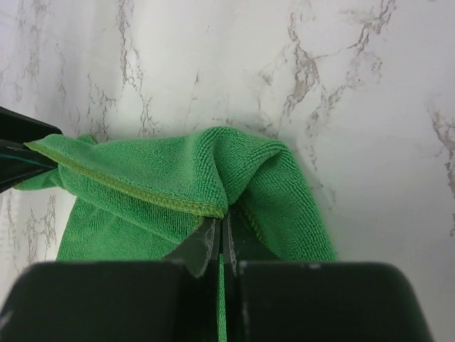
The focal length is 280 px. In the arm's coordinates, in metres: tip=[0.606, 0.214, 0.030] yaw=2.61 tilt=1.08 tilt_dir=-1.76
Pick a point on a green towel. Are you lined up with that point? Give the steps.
Green towel: at (144, 192)
Where the gripper would land if it went straight down: (222, 210)
Offset right in the image ≈ -0.032 m
Offset up in the image ≈ 0.010 m
Image right, in the arm's axes = (cos(yaw), sin(yaw)) = (cos(2.61), sin(2.61)) = (-0.862, 0.507)
Image up, in the arm's axes = (-sin(yaw), cos(yaw)) = (-0.507, -0.862)
Move = offset right × image right + offset up × image up = -0.032 × (-0.862, 0.507) + 0.010 × (-0.507, -0.862) = (0.023, -0.025) m
New position = tip + move = (0.606, 0.214) + (0.023, -0.025) = (0.629, 0.189) m
Distance to move = √(0.023² + (-0.025)²) = 0.034 m
Lined up (within 0.02 m)? 0.034 ≥ 0.02, so no
